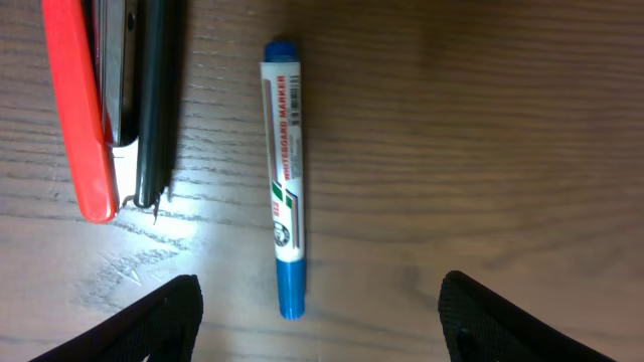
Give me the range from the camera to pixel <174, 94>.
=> 0.138m.
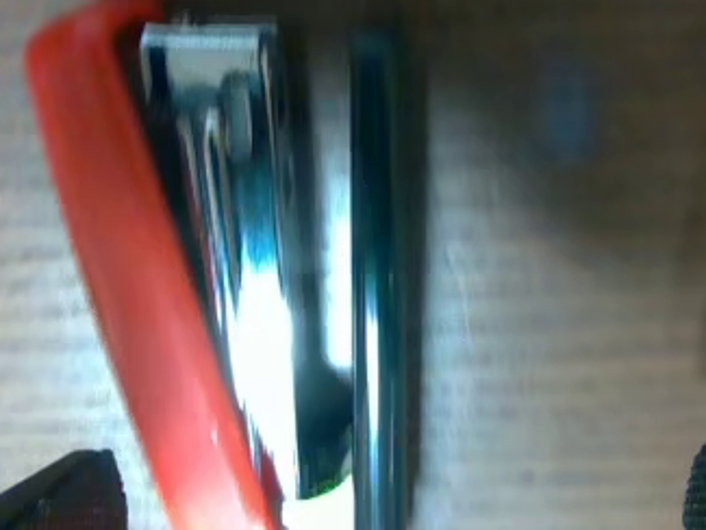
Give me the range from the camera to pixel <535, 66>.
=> 0.087m.
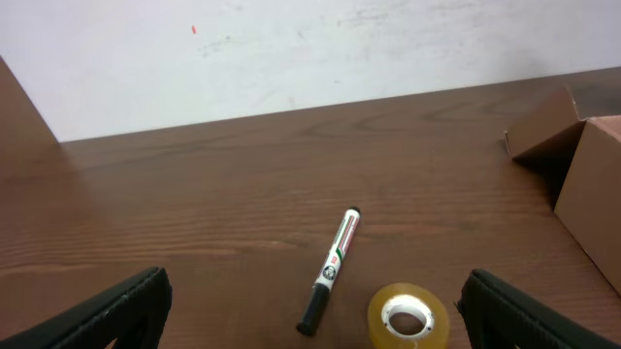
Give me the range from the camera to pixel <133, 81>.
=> 0.579m.
